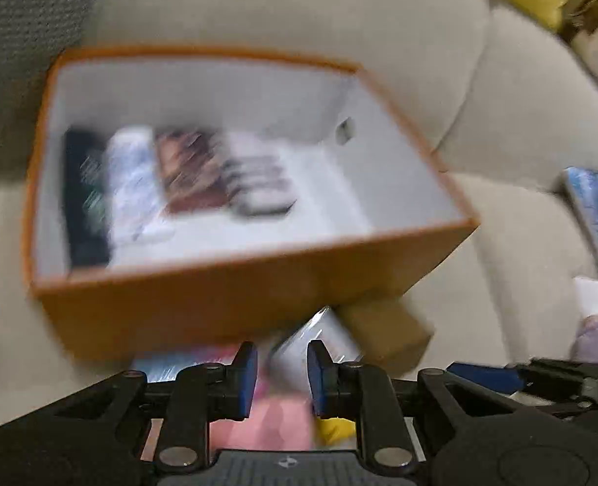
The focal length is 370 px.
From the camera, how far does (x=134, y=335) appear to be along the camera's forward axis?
184 millimetres

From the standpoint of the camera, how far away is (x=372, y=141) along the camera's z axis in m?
0.343

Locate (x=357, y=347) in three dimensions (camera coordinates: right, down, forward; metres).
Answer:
(0.039, 0.070, 0.235)

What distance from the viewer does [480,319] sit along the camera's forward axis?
1.255ft

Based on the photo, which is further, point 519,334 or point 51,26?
point 519,334

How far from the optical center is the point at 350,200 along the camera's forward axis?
1.242 feet

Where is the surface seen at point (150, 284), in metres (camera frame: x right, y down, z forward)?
(-0.064, 0.017, 0.149)

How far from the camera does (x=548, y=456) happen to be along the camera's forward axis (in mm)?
47

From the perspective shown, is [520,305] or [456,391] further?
[520,305]

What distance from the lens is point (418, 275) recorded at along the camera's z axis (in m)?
0.286

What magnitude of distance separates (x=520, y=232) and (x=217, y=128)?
47.9 cm

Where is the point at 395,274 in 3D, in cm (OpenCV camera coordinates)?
(7.1, 2.3, 26.0)

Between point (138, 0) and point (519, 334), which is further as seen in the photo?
point (519, 334)

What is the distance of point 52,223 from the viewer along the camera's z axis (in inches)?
7.73

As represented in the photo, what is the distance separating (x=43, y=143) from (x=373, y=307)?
25.7 centimetres

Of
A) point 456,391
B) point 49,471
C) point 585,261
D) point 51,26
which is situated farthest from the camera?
point 585,261

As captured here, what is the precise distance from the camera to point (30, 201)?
0.483 feet

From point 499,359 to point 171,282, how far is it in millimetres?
378

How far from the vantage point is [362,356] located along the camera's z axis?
0.231 meters

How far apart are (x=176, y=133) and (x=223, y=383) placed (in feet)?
0.944

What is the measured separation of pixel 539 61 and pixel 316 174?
44.3 centimetres

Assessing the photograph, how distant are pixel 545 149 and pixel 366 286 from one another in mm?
575

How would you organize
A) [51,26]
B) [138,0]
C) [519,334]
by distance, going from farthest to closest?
[519,334] → [138,0] → [51,26]
